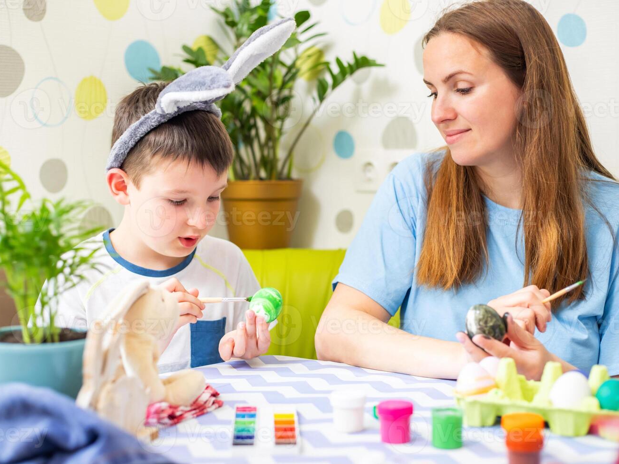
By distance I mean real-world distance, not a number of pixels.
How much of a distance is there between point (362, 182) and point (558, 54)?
0.93 meters

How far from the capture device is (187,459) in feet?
2.12

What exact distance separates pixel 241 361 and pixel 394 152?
1.11 meters

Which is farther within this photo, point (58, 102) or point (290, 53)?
point (290, 53)

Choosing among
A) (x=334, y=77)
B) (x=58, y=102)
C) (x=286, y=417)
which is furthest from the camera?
(x=334, y=77)

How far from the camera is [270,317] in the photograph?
3.79ft

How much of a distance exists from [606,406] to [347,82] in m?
1.58

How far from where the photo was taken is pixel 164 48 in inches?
78.0

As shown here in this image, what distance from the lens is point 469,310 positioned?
87cm

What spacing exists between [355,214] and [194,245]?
38.4 inches

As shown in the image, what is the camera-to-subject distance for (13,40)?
1538 millimetres

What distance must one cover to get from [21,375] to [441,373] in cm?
63

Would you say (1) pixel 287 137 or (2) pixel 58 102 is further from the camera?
(1) pixel 287 137

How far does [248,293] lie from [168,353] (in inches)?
10.2

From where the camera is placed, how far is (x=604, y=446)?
2.23 feet

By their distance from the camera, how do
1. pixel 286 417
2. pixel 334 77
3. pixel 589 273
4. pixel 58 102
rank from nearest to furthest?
1. pixel 286 417
2. pixel 589 273
3. pixel 58 102
4. pixel 334 77

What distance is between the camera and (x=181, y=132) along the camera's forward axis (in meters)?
1.21

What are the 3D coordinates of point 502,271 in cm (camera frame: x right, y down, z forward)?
(40, 8, 124)

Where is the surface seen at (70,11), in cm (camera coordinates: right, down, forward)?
(-65, -61, 167)

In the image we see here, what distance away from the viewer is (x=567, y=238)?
1.20 m

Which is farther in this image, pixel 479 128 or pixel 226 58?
pixel 226 58

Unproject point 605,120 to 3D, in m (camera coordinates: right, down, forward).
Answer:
(0.82, -0.31, 1.67)

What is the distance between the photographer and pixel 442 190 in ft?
4.30
